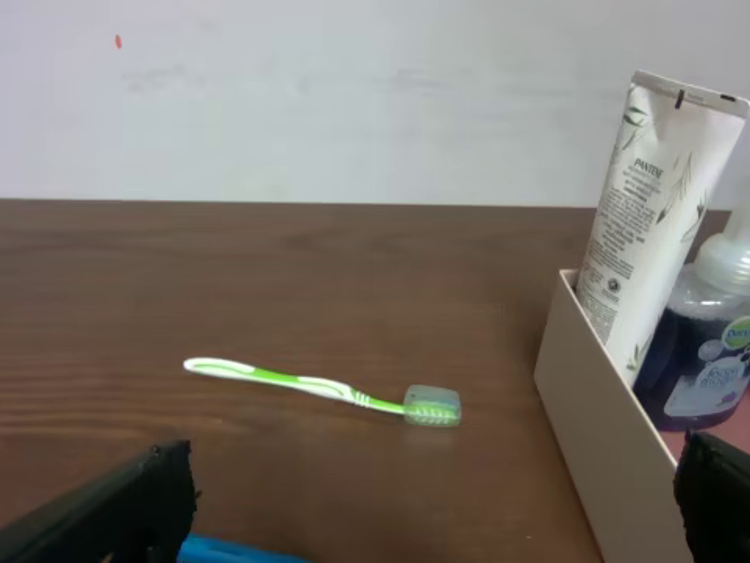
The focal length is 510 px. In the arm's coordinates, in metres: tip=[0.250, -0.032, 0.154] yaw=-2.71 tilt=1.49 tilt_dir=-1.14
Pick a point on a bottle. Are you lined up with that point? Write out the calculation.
Bottle: at (722, 322)
Where the gripper would land if lowered straight down: below the picture
Error right in the picture ≈ 0.176 m
Error up in the picture ≈ 0.170 m
Picture right, in the arm's axes = (cos(yaw), sin(yaw)) = (cos(-2.71), sin(-2.71)) = (-0.908, -0.418)
Picture up, in the arm's axes = (-sin(yaw), cos(yaw)) = (0.418, -0.908)
Move = error right × picture right + error up × picture up = 0.176 × (-0.908, -0.418) + 0.170 × (0.418, -0.908) = (-0.089, -0.228) m
Goal = tip + move = (0.250, -0.032) + (-0.089, -0.228) = (0.161, -0.260) m
Distance to move = √((-0.089)² + (-0.228)²) = 0.245 m
Lined up (within 0.02 m)? 0.245 ≥ 0.02, so no
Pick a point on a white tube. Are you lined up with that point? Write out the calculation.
White tube: at (683, 119)
Where the gripper would land if lowered straight down: below the picture
Error right in the picture ≈ 0.117 m
Error up in the picture ≈ 0.178 m
Picture right, in the arm's axes = (cos(yaw), sin(yaw)) = (cos(-2.71), sin(-2.71)) = (-0.908, -0.418)
Picture up, in the arm's axes = (-sin(yaw), cos(yaw)) = (0.418, -0.908)
Move = error right × picture right + error up × picture up = 0.117 × (-0.908, -0.418) + 0.178 × (0.418, -0.908) = (-0.032, -0.211) m
Goal = tip + move = (0.250, -0.032) + (-0.032, -0.211) = (0.218, -0.243) m
Distance to move = √((-0.032)² + (-0.211)²) = 0.213 m
Lined up (within 0.02 m)? 0.213 ≥ 0.02, so no
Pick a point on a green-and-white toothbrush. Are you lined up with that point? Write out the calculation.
Green-and-white toothbrush: at (430, 408)
Where the gripper would land if lowered straight down: below the picture
Error right in the picture ≈ 0.018 m
Error up in the picture ≈ 0.169 m
Picture right, in the arm's axes = (cos(yaw), sin(yaw)) = (cos(-2.71), sin(-2.71)) = (-0.908, -0.418)
Picture up, in the arm's axes = (-sin(yaw), cos(yaw)) = (0.418, -0.908)
Move = error right × picture right + error up × picture up = 0.018 × (-0.908, -0.418) + 0.169 × (0.418, -0.908) = (0.054, -0.161) m
Goal = tip + move = (0.250, -0.032) + (0.054, -0.161) = (0.304, -0.193) m
Distance to move = √(0.054² + (-0.161)²) = 0.170 m
Lined up (within 0.02 m)? 0.170 ≥ 0.02, so no
